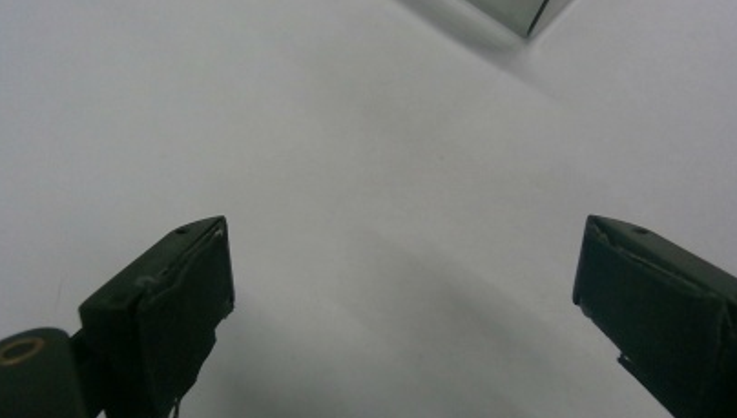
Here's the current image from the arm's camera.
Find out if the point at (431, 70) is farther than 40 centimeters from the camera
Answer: Nope
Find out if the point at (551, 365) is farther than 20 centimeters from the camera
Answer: Nope
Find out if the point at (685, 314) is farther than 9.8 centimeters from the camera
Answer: Nope
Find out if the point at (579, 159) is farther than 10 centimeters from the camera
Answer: Yep
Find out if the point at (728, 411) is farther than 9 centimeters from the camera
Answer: Nope
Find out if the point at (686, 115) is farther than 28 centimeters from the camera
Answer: Nope
